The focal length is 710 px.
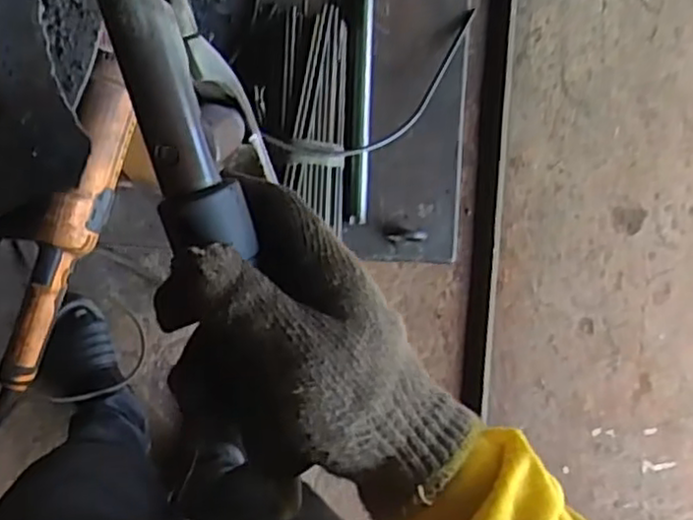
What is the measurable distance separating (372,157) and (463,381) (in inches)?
26.96

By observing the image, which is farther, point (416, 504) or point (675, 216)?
point (675, 216)

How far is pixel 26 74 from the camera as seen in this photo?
1.112 feet

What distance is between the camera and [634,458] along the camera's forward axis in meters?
1.412

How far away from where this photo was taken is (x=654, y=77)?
4.613ft

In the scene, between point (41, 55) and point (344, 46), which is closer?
point (41, 55)

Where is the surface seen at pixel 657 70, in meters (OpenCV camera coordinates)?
(0.571, -0.353, 1.412)

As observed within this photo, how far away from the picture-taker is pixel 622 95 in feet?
4.519

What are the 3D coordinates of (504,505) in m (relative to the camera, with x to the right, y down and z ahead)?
(0.058, 0.093, 0.278)

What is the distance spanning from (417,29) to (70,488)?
21.62 inches

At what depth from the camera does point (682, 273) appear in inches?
56.68

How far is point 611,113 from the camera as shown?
136.7 centimetres

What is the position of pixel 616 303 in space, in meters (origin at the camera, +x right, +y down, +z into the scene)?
(0.491, 0.081, 1.388)

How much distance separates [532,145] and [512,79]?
12.6 cm

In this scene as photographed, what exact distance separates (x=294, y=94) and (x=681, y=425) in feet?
3.696

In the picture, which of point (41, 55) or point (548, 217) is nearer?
point (41, 55)

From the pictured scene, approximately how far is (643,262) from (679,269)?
0.085 metres

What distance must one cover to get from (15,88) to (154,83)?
121 mm

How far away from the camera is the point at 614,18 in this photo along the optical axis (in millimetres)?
1372

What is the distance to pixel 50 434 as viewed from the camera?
110.4 cm

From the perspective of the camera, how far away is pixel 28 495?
0.621m

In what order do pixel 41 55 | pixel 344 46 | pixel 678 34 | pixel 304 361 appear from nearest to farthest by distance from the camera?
pixel 304 361 < pixel 41 55 < pixel 344 46 < pixel 678 34

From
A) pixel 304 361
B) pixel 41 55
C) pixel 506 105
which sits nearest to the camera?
pixel 304 361
